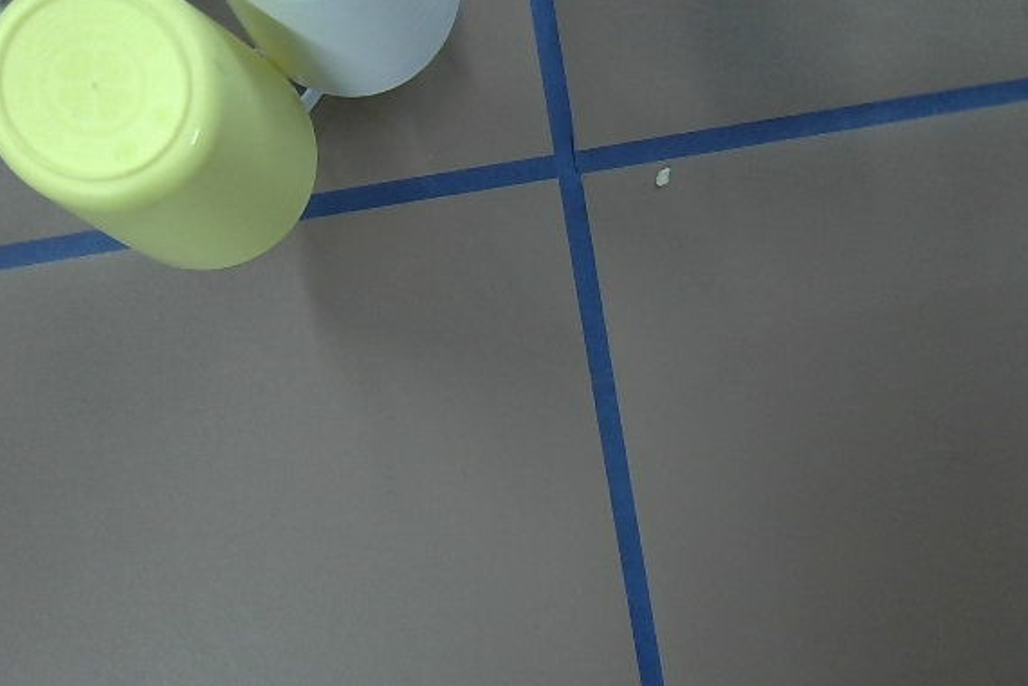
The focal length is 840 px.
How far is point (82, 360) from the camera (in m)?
0.36
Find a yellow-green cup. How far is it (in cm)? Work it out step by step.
Location: (137, 114)
Endpoints: (84, 218), (210, 20)
Size in the image = sqrt((210 - 84)^2 + (218 - 20)^2) = 235 px
Actual size ≈ 5.7 cm
Depth = focal length * actual size / size in the image = 840 * 5.7 / 235 = 20.4 cm
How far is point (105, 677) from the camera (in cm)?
36.3
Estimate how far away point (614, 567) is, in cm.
36.6
